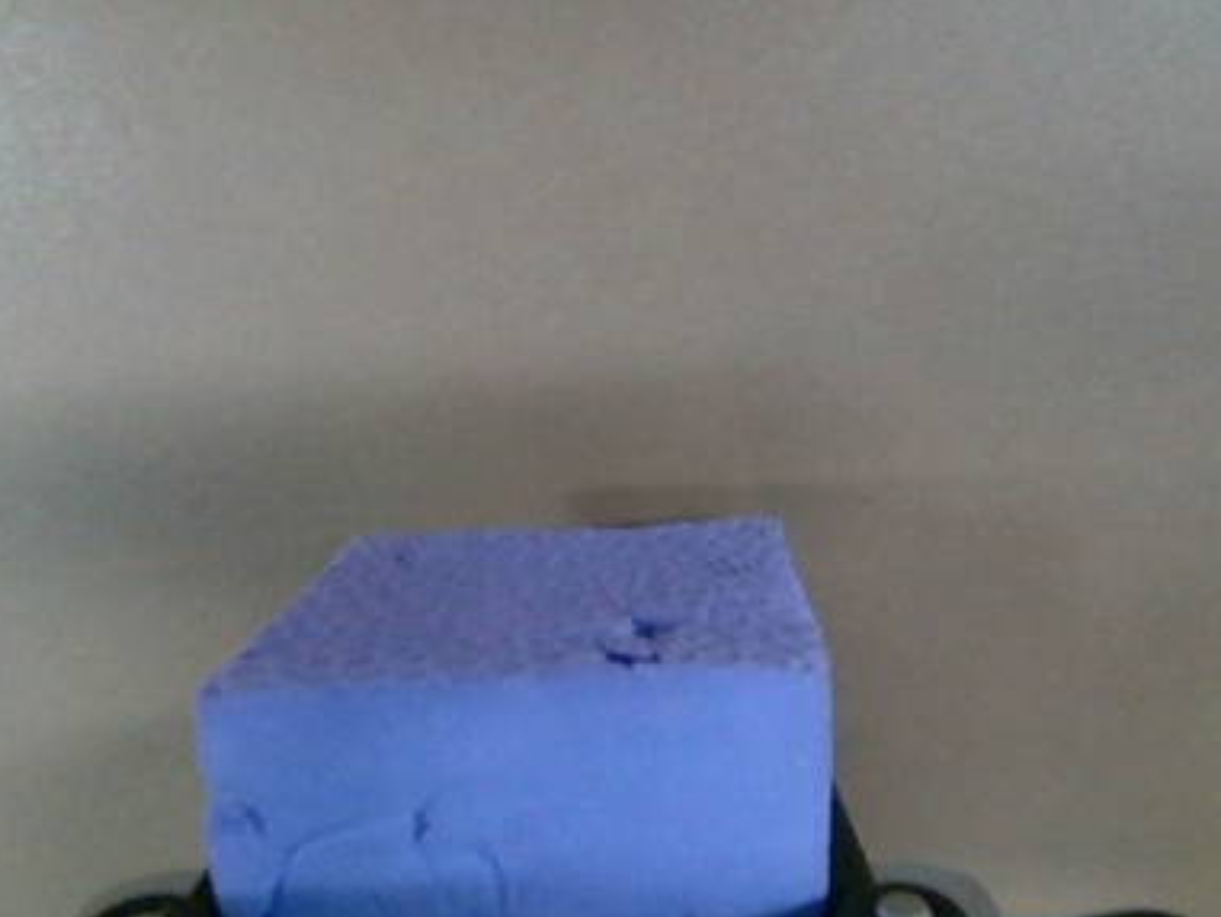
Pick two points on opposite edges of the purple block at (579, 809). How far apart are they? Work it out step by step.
Real span ≈ 5.6 cm
Endpoints: (209, 809), (828, 809)
Apparent span = 828 - 209 = 619 px
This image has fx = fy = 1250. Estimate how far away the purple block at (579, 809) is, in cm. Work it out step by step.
Depth = focal length · real span / apparent span = 1250 · 5.6 / 619 = 11.3 cm
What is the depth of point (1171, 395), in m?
0.18
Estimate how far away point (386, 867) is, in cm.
11.1
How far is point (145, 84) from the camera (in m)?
0.20
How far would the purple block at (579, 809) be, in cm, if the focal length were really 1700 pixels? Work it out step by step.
Depth = focal length · real span / apparent span = 1700 · 5.6 / 619 = 15.4 cm
